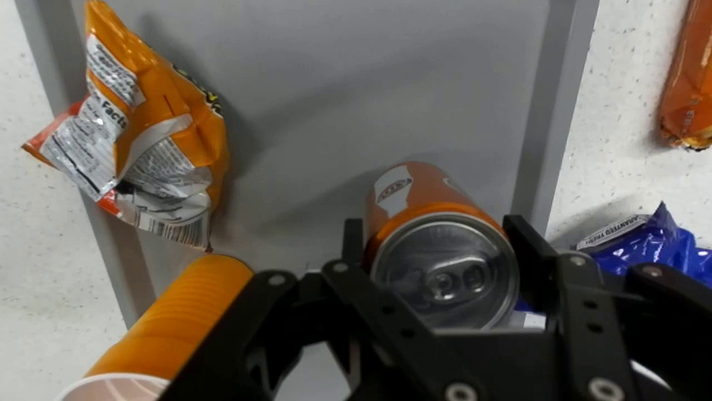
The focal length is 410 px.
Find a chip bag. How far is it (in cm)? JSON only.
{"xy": [134, 142], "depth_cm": 20.6}
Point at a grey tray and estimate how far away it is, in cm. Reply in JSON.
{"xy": [364, 84], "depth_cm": 24.6}
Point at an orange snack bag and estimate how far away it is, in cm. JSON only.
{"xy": [686, 104], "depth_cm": 23.8}
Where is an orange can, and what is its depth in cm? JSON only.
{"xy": [441, 258], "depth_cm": 14.7}
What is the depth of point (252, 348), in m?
0.091
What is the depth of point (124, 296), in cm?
32.0
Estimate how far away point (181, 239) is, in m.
0.240
